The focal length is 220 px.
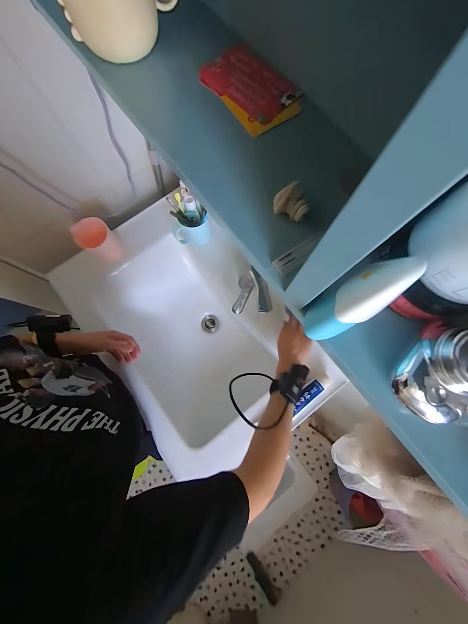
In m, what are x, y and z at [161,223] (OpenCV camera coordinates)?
(-0.207, -0.251, 0.632)

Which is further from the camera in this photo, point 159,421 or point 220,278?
point 220,278

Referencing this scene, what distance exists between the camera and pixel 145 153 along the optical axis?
22.76 inches

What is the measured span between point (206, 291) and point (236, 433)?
1.358ft

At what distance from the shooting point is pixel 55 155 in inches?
20.56

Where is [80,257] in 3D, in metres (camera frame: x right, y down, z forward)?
(-0.421, -0.149, 0.610)

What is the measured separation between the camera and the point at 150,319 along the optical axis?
2.342 ft

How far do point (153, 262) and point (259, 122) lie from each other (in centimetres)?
51.7

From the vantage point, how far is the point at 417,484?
0.20m

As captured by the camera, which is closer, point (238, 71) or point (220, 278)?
point (238, 71)

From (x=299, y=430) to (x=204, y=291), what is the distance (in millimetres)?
1052

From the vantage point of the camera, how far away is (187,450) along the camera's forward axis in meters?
0.53

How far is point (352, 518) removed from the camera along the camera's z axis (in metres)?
1.11

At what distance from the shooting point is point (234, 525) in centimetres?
27.2

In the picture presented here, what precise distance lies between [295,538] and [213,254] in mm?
1491

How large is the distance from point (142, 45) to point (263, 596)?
72.30 inches

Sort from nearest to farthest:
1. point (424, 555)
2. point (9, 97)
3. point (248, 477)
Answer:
point (248, 477) → point (9, 97) → point (424, 555)

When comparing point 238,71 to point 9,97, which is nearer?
point 238,71

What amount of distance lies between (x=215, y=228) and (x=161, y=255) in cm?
17.5

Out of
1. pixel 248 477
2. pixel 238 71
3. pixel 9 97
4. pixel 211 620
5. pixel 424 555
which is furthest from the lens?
pixel 211 620

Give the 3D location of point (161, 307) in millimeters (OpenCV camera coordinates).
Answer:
(-235, -14, 717)

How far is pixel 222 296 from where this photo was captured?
2.366 ft

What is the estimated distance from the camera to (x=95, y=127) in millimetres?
507
